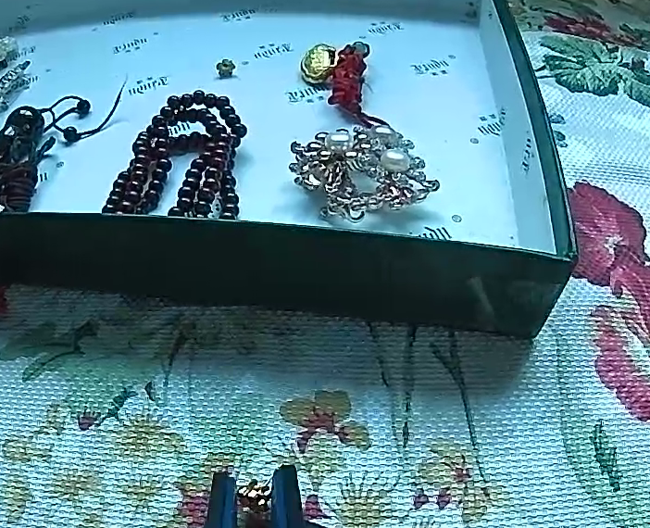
### Can you see whether the spot at 12,241 or the small gold trinket at 254,494 is farther from the camera?
spot at 12,241

### From where this photo was taken, how far away is the spot at 4,278, in metres? Just the number.
0.165

### How far apart, point to point, are the small gold trinket at 254,494 and the spot at 12,241, in metres? Just the number.
0.098

### Let me know how far beyond the spot at 354,252 the spot at 122,323 sits along the viewing direction. I need it in metres. Just the number.
0.023

### distance from camera to the spot at 302,295, in metres? Just the number.
0.152

### What's the straight distance from the spot at 589,444 over to the spot at 354,252, in metres? Just the number.
0.079

### farther from camera: the spot at 435,326 or the spot at 589,444?
spot at 435,326

